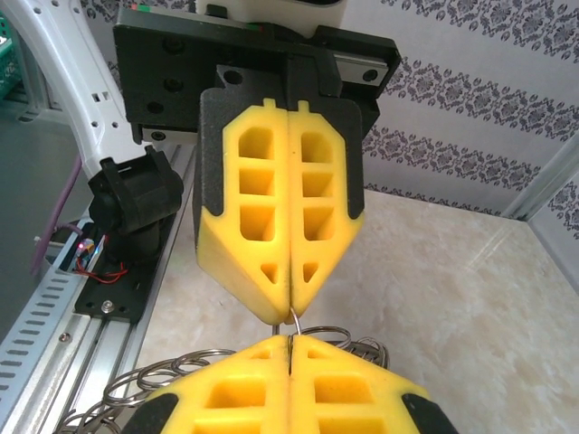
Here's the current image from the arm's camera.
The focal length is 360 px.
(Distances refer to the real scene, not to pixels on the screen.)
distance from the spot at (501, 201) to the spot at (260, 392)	91.3cm
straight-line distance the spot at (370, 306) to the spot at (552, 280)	40.2cm
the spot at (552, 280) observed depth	65.1cm
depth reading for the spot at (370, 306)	49.9cm
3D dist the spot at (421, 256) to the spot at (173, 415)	59.9cm
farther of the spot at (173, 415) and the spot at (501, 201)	The spot at (501, 201)
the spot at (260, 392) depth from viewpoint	7.1cm
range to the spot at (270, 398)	6.4cm
